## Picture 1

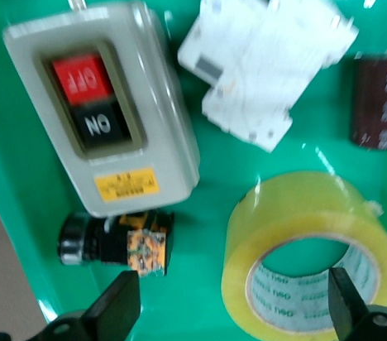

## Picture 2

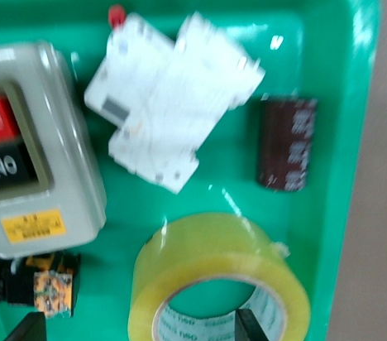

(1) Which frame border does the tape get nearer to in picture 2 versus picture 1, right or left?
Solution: left
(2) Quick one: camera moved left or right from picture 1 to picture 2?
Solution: right
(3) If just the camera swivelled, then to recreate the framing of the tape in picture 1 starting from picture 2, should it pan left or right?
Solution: left
